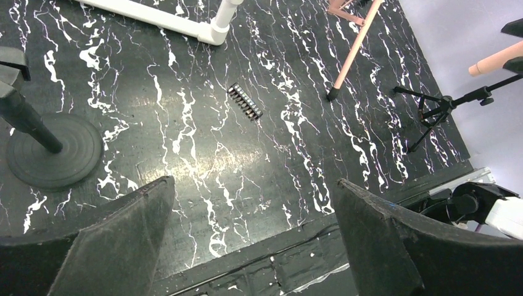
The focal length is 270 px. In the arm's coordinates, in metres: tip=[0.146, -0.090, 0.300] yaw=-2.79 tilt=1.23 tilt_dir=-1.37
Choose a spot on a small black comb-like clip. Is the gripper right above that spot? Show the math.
Small black comb-like clip: pixel (238, 95)
Going straight down, the gripper lands at: (180, 217)
Offset right in the image ≈ 0.085 m
Offset up in the image ≈ 0.221 m
Image right, in the arm's axes = (cos(yaw), sin(yaw)) = (cos(-2.79), sin(-2.79)) = (-0.939, -0.344)
Image up, in the arm's axes = (-sin(yaw), cos(yaw)) = (0.344, -0.939)
Move = offset right * image right + offset up * image up = 0.085 * (-0.939, -0.344) + 0.221 * (0.344, -0.939) = (-0.004, -0.237) m
Target = tip + move = (0.146, -0.090) + (-0.004, -0.237) = (0.142, -0.327) m
Distance to move = sqrt((-0.004)^2 + (-0.237)^2) = 0.237 m
Lined up (within 0.02 m)? 0.237 >= 0.02, so no
